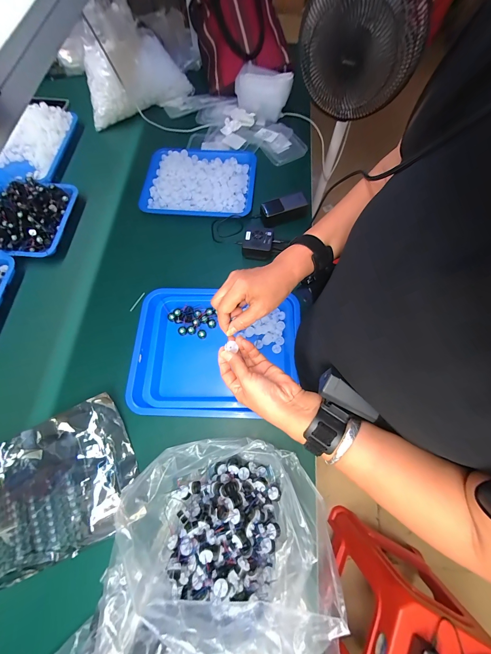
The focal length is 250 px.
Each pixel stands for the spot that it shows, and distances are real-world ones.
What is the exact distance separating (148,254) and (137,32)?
2.292 ft

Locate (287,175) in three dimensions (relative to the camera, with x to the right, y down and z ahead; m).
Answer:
(0.129, -0.469, 0.777)

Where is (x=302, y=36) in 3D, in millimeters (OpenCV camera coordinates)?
(151, -773, 671)

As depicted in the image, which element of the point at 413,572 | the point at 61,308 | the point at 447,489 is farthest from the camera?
the point at 413,572

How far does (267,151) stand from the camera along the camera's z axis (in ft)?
2.68

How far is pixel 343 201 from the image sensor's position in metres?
0.37

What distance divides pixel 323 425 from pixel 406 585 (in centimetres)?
91.2

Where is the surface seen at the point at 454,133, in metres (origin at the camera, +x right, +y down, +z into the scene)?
(0.167, -0.154, 0.200)

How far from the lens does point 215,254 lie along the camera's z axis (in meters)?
0.71

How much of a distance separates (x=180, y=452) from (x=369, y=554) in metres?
0.91

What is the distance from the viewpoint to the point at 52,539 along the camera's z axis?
18.37 inches

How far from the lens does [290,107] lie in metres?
0.83

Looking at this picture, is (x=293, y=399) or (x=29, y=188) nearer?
(x=293, y=399)

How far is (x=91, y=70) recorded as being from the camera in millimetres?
717

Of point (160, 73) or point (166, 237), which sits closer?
point (166, 237)

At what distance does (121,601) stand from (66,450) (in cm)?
27.7

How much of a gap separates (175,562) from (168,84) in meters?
1.26

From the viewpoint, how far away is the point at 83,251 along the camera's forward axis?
30.10 inches

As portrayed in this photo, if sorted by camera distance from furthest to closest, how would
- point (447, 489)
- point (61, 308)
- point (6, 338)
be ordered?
point (61, 308) > point (6, 338) > point (447, 489)

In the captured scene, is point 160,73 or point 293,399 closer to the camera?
point 293,399

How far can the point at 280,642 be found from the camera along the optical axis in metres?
0.32

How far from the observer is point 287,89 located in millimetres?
795

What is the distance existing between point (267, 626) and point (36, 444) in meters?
0.51
